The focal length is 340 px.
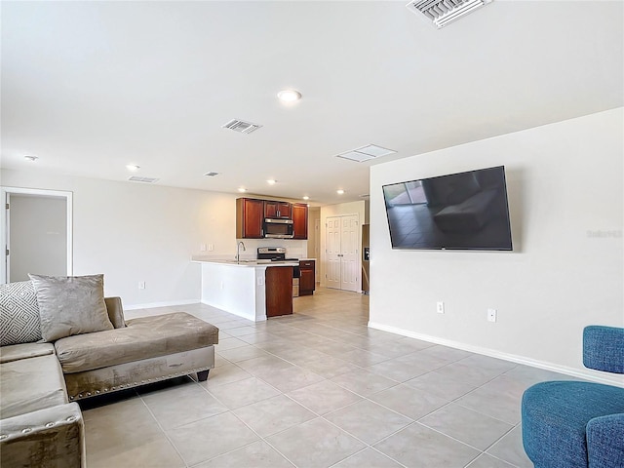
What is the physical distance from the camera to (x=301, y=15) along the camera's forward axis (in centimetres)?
167

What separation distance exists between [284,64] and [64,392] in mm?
2184

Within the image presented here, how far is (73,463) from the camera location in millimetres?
1169

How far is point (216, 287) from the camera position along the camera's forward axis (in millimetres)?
6531

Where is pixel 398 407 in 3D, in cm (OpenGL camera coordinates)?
(63, -127, -247)

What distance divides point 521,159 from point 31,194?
694 centimetres

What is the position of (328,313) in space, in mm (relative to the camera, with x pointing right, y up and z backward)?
(285, -1405, -5984)

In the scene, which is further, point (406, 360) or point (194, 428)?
point (406, 360)

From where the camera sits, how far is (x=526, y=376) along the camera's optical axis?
302 cm

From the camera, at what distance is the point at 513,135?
343 cm

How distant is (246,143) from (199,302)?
429 cm

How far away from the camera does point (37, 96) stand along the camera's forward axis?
2.58m

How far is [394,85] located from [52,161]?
474cm

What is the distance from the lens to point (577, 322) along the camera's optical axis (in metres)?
3.01

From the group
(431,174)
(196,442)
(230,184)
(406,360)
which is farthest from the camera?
(230,184)

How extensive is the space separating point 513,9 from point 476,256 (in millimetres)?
2621

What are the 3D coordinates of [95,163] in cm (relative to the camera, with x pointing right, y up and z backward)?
(-306, 100, -477)

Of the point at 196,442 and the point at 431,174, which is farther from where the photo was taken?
the point at 431,174

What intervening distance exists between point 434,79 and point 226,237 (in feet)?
19.5

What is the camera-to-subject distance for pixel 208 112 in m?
2.92

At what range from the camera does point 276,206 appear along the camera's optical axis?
7809 millimetres

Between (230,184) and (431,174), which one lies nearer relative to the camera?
(431,174)

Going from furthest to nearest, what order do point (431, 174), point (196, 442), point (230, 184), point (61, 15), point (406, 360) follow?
point (230, 184) → point (431, 174) → point (406, 360) → point (196, 442) → point (61, 15)
